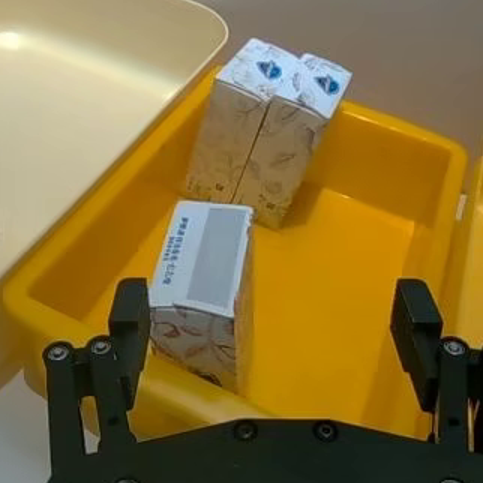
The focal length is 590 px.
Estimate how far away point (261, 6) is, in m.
0.448
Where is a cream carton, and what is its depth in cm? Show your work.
Location: (309, 96)
Opposite edges: (262, 126), (313, 151)
Apparent span = sqrt((313 - 262)^2 + (151 - 126)^2) = 57 px
True span: about 3.3 cm
Depth = focal length * true span / apparent span = 590 * 3.3 / 57 = 34.2 cm
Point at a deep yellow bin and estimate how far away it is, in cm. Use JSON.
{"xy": [372, 213], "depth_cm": 42.2}
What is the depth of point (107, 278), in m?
0.334
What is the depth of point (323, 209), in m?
0.419
